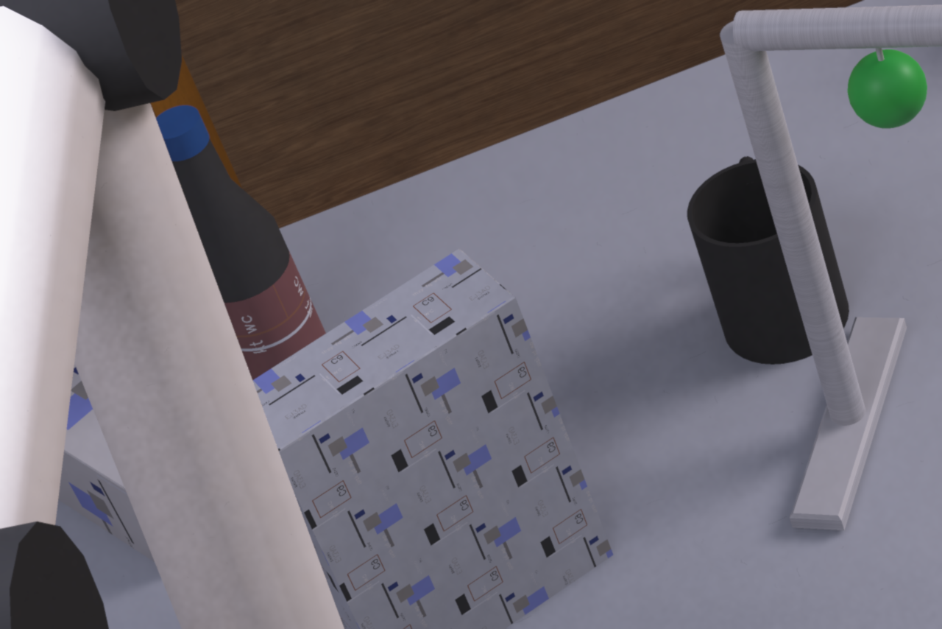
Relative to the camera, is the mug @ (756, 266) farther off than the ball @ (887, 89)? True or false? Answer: True
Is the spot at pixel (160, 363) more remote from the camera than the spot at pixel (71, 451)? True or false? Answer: False
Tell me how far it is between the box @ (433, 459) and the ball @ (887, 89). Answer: 0.31 metres
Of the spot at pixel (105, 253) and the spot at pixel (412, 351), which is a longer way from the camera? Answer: The spot at pixel (412, 351)
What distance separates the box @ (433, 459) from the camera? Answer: 1.44 metres
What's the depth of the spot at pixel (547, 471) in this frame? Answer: 1.49 metres
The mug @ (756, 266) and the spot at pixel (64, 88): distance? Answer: 0.61 metres
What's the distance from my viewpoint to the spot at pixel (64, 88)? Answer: 1.05 metres
